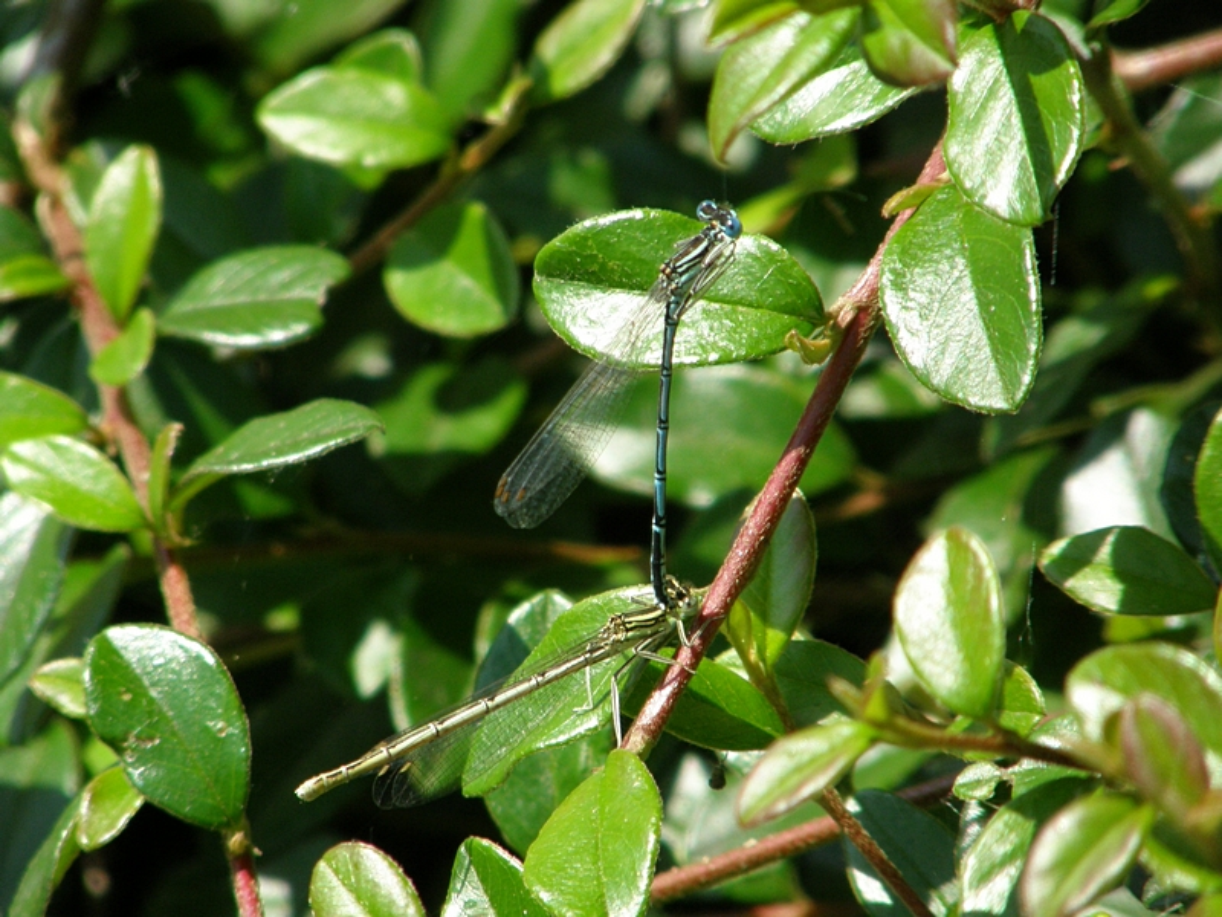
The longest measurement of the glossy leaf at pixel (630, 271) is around 1 inch.
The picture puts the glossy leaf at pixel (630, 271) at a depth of 6 inches.
